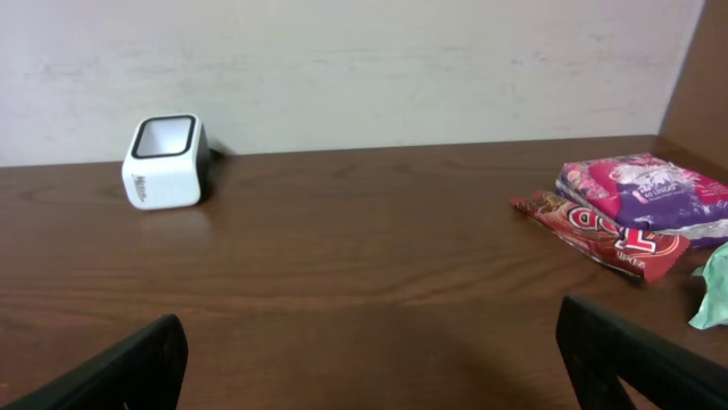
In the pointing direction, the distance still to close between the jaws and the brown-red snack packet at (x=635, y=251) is 20 cm.
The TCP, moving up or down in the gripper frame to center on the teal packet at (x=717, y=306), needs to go 12 cm down.
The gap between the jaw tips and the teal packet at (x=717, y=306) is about 34 cm.
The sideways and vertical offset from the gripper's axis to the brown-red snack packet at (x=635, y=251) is 23 cm right and 10 cm down.
